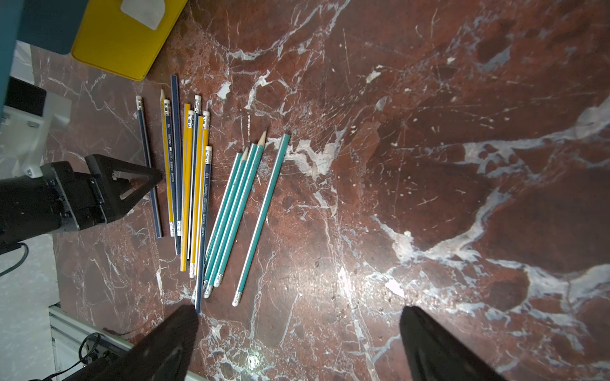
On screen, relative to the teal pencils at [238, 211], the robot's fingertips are lower.
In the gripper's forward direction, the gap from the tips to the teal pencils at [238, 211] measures 137 millimeters.
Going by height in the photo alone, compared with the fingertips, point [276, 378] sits lower.
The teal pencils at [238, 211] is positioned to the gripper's left.
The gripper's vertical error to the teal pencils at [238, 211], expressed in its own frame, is 35 millimeters down.
